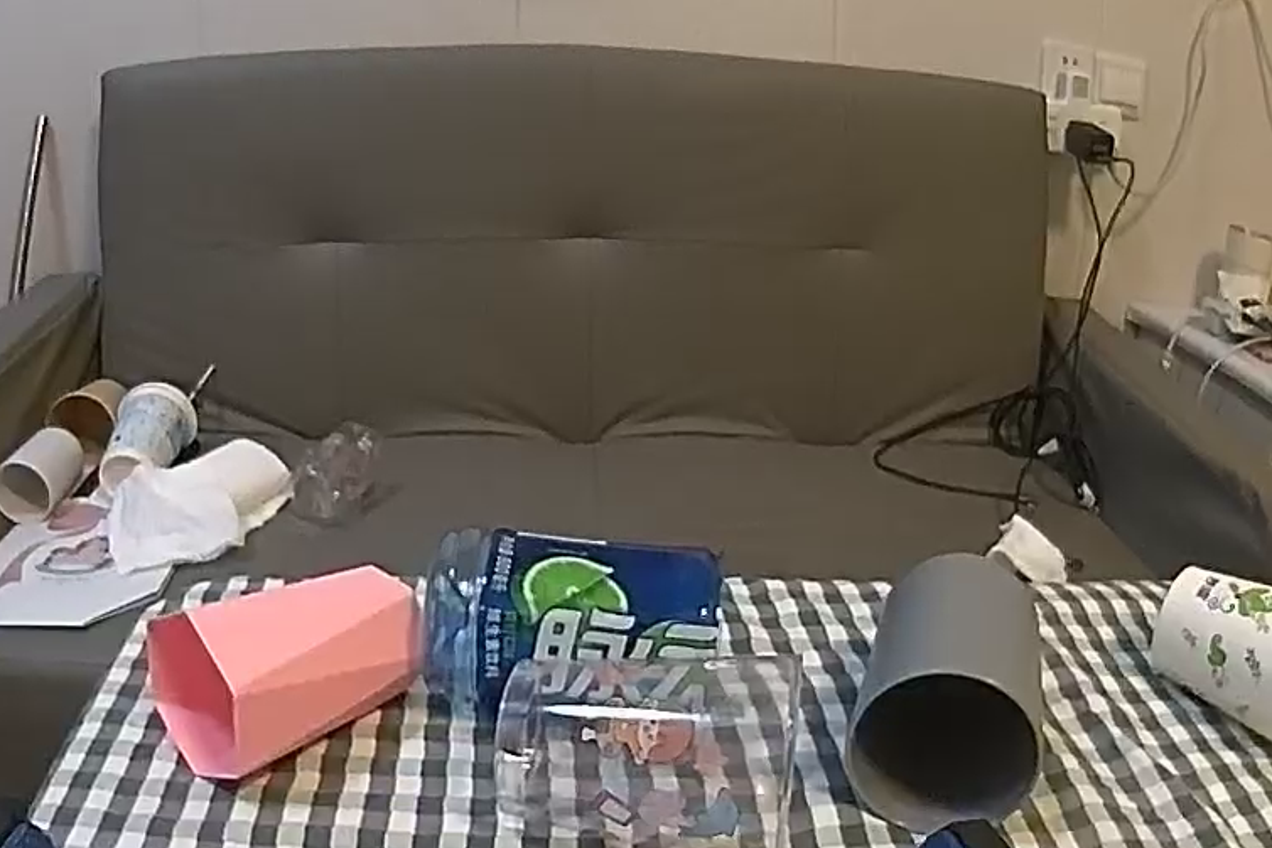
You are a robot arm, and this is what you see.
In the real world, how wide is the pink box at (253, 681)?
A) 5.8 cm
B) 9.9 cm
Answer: A) 5.8 cm
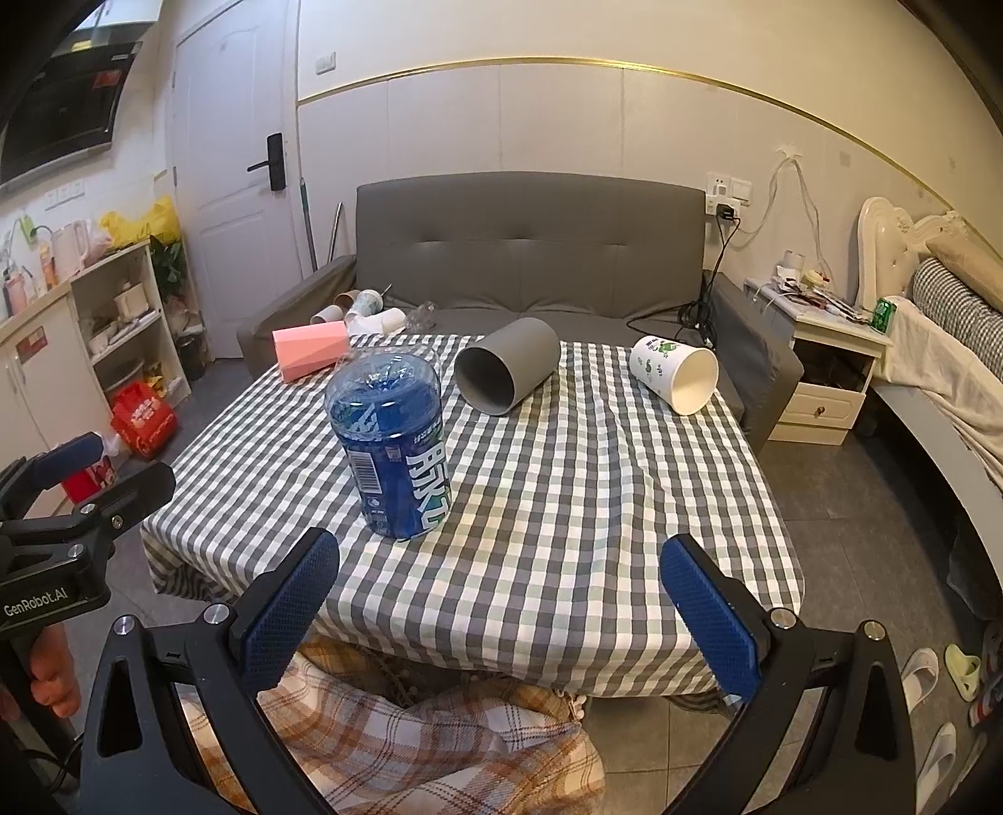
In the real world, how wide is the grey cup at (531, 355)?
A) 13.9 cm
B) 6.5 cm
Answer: B) 6.5 cm
